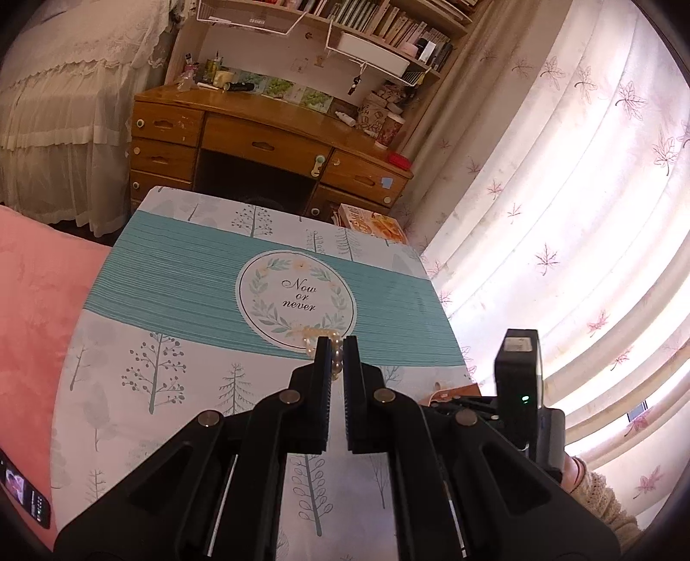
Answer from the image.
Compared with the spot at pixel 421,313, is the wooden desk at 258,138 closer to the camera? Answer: no
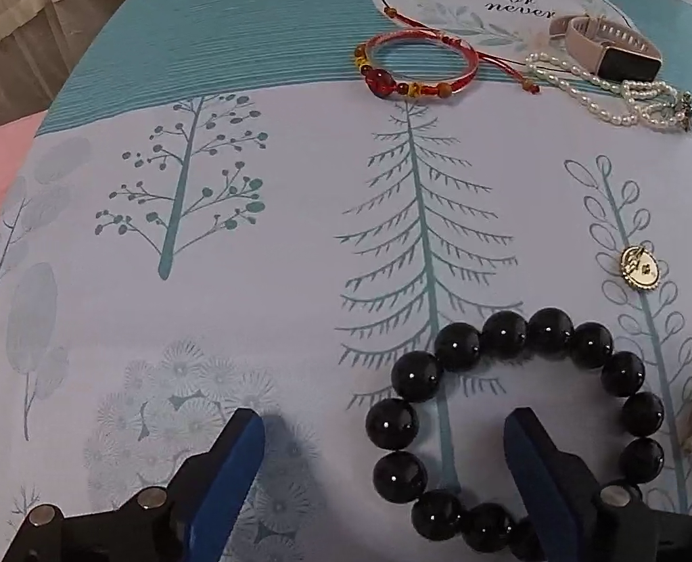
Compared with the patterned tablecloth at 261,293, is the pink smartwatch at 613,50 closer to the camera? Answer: no
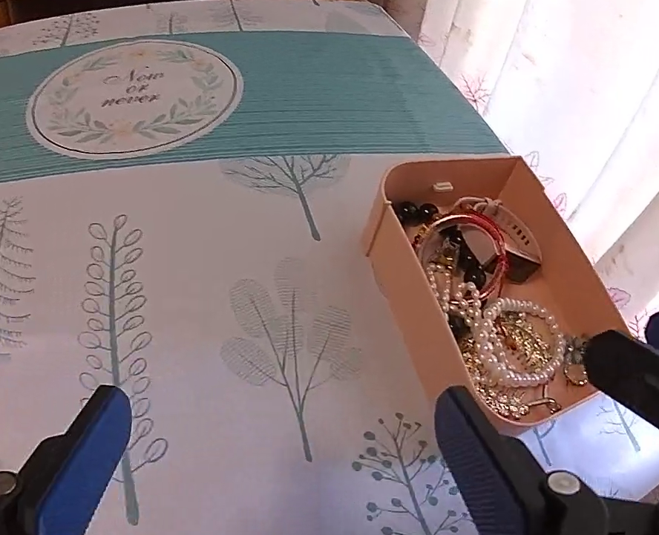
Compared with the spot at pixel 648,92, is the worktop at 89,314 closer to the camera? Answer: yes
